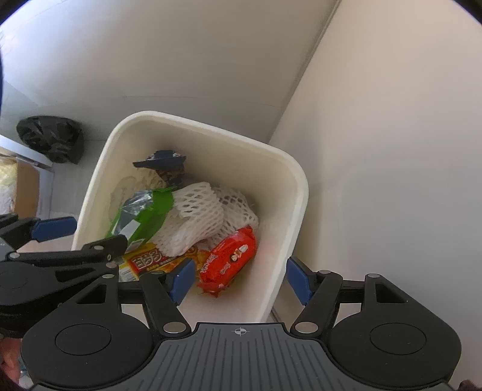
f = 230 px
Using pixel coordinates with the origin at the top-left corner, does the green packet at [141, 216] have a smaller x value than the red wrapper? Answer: yes
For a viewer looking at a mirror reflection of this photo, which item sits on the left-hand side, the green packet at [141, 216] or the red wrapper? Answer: the red wrapper
